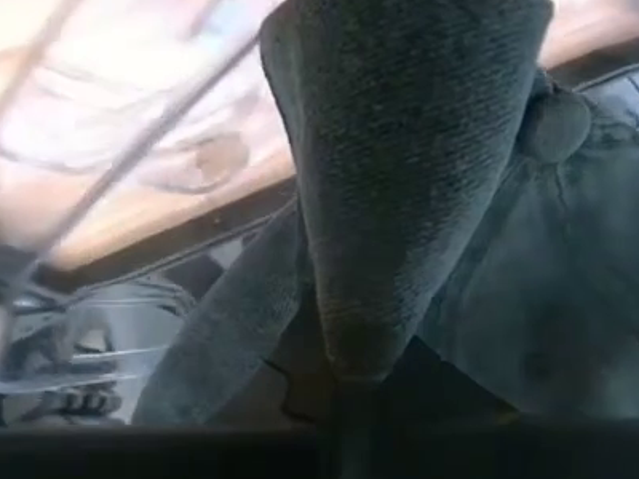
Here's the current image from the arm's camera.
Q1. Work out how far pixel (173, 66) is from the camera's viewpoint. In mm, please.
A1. 235

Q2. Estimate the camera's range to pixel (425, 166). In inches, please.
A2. 3.1

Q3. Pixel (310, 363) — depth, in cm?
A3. 7.4

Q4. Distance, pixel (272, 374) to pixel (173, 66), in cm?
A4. 20.2

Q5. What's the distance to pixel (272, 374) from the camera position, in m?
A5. 0.070

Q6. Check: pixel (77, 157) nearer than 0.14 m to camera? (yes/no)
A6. no

